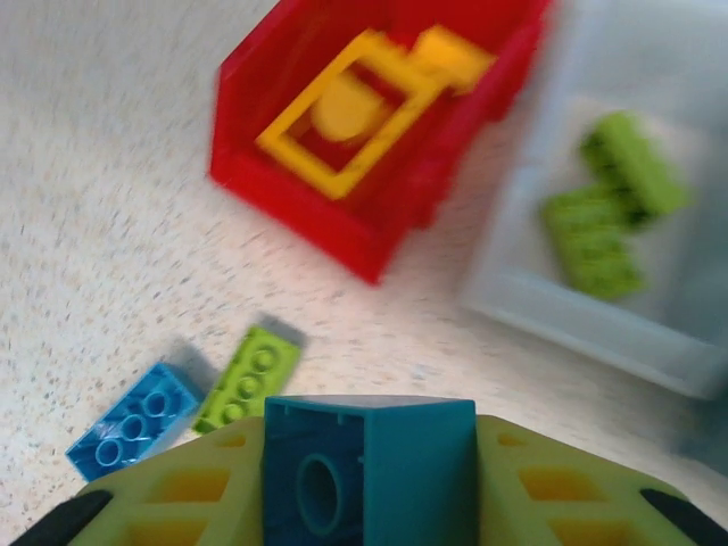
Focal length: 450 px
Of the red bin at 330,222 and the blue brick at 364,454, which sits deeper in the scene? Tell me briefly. My answer is the red bin.
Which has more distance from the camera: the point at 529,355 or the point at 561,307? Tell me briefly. The point at 529,355, by depth.
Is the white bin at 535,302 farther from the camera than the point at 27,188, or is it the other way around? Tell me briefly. The point at 27,188 is further away.
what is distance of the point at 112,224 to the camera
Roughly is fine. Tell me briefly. Its depth is about 28cm.
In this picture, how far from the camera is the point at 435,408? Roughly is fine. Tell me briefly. Around 8cm.
